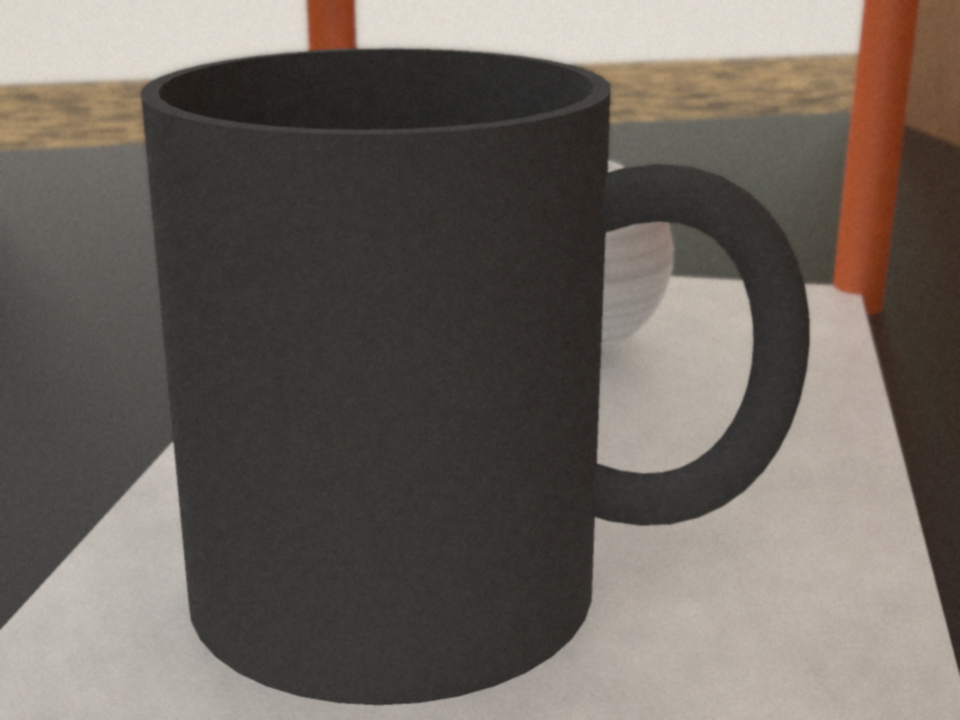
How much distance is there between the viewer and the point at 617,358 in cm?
38.0

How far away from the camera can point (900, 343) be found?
410mm

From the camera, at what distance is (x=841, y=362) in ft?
1.238

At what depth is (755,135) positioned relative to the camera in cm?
68.3

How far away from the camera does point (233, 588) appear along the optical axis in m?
0.232

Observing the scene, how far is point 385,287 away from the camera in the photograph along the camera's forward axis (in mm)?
202

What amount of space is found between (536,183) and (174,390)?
75mm

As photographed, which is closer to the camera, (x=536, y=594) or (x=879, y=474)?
(x=536, y=594)

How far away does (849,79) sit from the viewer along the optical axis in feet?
15.841

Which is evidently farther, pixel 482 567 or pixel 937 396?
pixel 937 396

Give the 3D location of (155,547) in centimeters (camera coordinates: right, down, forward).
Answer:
(-6.8, 4.0, 28.1)

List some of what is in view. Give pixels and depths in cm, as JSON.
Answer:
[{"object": "mug", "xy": [417, 358], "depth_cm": 20.7}]

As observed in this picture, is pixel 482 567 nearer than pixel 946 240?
Yes

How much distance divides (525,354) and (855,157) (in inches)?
9.42

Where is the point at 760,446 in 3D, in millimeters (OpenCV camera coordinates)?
(50, 15, 238)

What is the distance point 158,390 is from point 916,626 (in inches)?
8.52

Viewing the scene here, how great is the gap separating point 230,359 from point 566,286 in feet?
0.183

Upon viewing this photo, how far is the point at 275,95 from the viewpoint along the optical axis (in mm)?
261
